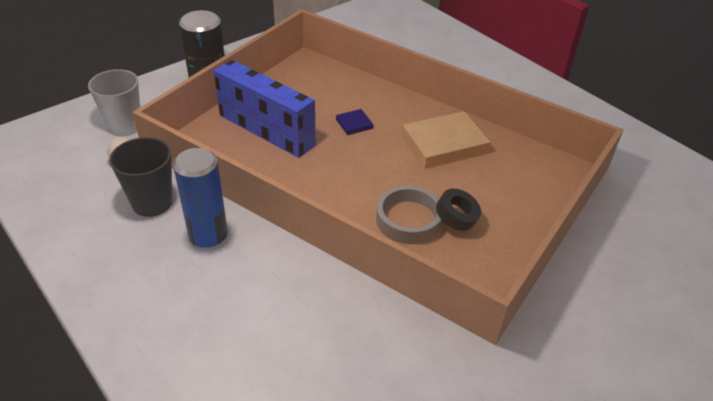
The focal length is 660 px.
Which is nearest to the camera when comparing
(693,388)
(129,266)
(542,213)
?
(693,388)

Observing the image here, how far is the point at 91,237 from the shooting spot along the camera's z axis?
882 mm

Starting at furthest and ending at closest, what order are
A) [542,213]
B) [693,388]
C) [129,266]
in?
[542,213] > [129,266] > [693,388]

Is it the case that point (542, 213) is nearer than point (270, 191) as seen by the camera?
No

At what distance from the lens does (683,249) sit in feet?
2.955

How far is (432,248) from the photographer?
2.897ft

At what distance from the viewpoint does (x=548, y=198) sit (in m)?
0.962

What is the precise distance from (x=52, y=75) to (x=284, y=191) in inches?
85.78

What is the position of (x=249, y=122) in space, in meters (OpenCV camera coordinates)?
(-0.169, -0.124, 1.038)

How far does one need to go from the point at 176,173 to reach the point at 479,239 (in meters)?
0.408

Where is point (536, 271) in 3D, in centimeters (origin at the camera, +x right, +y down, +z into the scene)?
(22.2, 8.8, 81.2)

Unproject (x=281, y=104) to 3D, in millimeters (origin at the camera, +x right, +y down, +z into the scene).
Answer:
(-110, -140, 963)

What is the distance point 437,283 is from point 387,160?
291 mm

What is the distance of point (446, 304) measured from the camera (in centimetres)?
78.8

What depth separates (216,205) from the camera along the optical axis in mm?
832

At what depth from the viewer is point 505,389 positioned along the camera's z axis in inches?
28.98

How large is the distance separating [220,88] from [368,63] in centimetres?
28.2

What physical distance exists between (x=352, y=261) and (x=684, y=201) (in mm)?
509

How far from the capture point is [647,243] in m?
0.907

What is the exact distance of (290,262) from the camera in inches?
33.89

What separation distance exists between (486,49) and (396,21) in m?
0.196

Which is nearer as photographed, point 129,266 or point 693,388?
point 693,388

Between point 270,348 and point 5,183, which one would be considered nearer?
point 270,348
